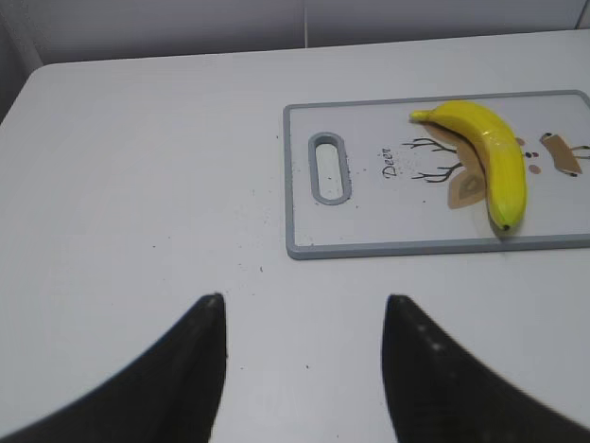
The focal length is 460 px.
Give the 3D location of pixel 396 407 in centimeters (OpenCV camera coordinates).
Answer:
(2.3, 4.2, 10.8)

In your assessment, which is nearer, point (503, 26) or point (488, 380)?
point (488, 380)

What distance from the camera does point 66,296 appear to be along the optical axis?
40.8 centimetres

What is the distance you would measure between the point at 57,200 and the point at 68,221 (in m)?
0.035

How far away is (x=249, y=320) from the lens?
0.388 m

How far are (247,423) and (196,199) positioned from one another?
0.226 m

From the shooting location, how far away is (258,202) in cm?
47.1

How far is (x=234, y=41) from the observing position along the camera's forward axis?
688 mm

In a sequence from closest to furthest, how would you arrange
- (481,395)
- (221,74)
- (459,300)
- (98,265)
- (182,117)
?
(481,395)
(459,300)
(98,265)
(182,117)
(221,74)

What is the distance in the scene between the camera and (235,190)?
0.482 meters

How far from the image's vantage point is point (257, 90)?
1.951ft

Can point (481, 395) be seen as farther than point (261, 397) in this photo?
No

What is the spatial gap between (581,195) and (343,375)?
0.297 meters

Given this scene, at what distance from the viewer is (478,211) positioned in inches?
17.58

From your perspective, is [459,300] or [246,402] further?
[459,300]

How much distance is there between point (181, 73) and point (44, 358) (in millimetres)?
400

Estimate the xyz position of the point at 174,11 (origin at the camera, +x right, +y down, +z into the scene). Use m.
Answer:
(-0.170, -0.296, 0.651)

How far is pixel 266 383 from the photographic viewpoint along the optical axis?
13.96 inches

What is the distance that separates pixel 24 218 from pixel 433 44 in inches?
21.98

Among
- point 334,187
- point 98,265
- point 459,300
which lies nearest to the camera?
point 459,300

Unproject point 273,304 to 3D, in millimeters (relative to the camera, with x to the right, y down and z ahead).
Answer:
(-18, 70, 396)

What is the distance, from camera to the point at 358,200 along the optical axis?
1.511ft

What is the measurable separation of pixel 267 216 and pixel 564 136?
1.112 feet
